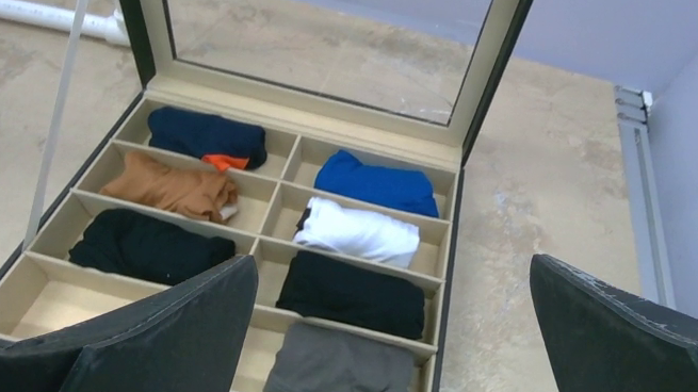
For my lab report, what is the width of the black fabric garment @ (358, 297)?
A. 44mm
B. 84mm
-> A
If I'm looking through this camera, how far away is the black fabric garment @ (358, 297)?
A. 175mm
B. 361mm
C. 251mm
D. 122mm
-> B
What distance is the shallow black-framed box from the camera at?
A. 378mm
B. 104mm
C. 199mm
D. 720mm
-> A
